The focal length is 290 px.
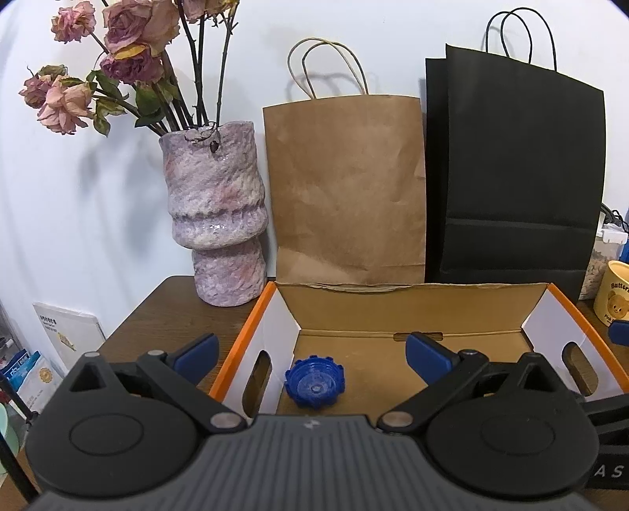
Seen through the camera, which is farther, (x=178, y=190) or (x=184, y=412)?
(x=178, y=190)

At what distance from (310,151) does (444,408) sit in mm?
338

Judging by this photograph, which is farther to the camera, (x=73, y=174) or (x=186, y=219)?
(x=73, y=174)

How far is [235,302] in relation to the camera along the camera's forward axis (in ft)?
1.286

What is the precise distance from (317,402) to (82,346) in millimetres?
890

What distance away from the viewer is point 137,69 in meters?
0.196

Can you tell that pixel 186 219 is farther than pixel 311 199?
No

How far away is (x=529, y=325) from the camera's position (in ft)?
0.915

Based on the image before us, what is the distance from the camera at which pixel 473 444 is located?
4.5 centimetres

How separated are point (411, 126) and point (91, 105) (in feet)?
1.308

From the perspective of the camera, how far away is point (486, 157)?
267mm

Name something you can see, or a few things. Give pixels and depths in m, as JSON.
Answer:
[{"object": "blue cap", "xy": [315, 382], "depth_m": 0.242}]

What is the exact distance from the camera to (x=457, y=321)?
0.985 ft

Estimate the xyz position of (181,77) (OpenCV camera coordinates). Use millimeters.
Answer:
(-208, -293, 364)

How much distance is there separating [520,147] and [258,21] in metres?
0.391

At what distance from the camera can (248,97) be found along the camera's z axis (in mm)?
372

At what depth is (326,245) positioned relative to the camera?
38.5cm

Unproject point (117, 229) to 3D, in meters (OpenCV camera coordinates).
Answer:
(-0.398, -0.067, 0.500)
